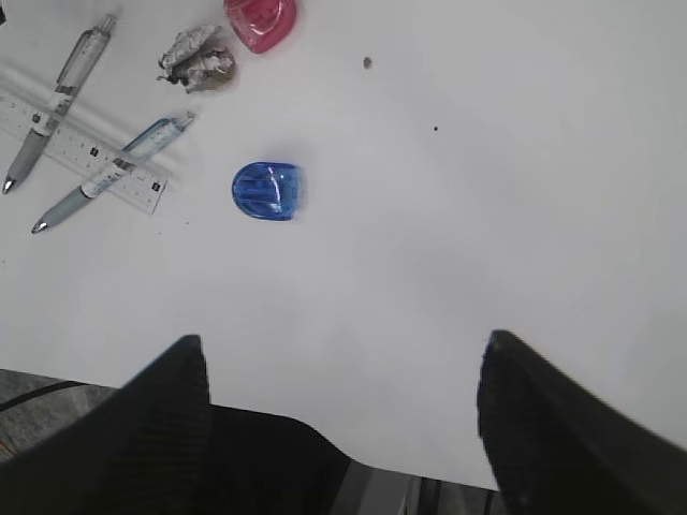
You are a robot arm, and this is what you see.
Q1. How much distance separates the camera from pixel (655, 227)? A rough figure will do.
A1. 298 millimeters or so.

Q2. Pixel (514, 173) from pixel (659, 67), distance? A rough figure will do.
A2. roughly 93 millimeters

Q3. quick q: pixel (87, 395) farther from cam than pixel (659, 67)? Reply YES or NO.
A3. YES

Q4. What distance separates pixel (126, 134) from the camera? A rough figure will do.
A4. It's about 364 millimeters away.

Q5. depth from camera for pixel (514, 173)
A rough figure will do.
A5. The depth is 311 millimeters.

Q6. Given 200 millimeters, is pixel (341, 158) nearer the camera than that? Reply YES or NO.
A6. NO

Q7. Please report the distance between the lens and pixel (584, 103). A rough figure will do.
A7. I'd say 299 millimeters.

